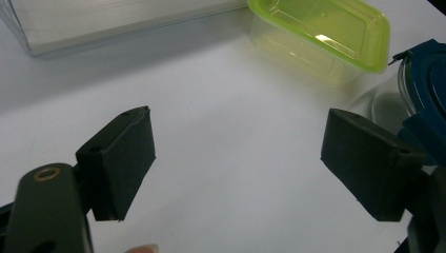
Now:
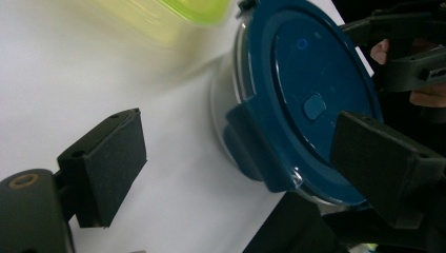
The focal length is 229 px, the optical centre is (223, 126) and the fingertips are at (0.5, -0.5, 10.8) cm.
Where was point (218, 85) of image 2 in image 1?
[375, 109]
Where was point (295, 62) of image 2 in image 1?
out of view
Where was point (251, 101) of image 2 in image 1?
[423, 112]
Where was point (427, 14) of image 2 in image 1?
out of view
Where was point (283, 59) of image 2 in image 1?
[439, 84]
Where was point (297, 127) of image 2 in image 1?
out of view
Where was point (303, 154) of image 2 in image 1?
out of view
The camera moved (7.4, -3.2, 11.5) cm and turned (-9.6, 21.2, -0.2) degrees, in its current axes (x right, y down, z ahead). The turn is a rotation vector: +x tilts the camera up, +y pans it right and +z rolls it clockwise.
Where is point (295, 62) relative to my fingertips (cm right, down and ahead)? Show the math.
Same point in image 1: out of view, so can't triangulate
Depth ≈ 14.6 cm
Right of the camera = (x - centre x) × depth / focal length = (295 - 223) × 14.6 / 229 = 4.6 cm
Down from the camera = (y - centre y) × depth / focal length = (62 - 126) × 14.6 / 229 = -4.1 cm
Offset = (right, down, depth) - fingertips = (4.6, -4.1, 14.6) - (0.5, -0.5, 10.8) = (4.1, -3.6, 3.8) cm
If I closed now, would that point be between the fingertips? no
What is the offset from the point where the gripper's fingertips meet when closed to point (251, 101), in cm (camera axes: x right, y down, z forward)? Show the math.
Same point in image 1: (423, 112)
Lens distortion: small
Corrected for the turn = (423, 112) rotated by (9.6, -21.2, 0.2) degrees = (309, 80)
Parallax in x = 309 - 251 = 58 px
Pixels from centre = 309 - 223 = 86 px
Depth = (focal length × move right - pixels from centre × move ahead) / parallax = (229 × 7.4 - 86 × 11.5) / 58 = (1694.6 - 989) / 58 = 705.6 / 58 = 12.2 cm
Right of the camera = (x - centre x) × depth / focal length = (251 - 223) × 12.2 / 229 = 1.5 cm
Down from the camera = (y - centre y) × depth / focal length = (101 - 126) × 12.2 / 229 = -1.3 cm
Offset = (right, down, depth) - fingertips = (1.5, -1.3, 12.2) - (0.5, -0.5, 10.8) = (1.0, -0.8, 1.4) cm
If I closed now, would that point be between the fingertips? no
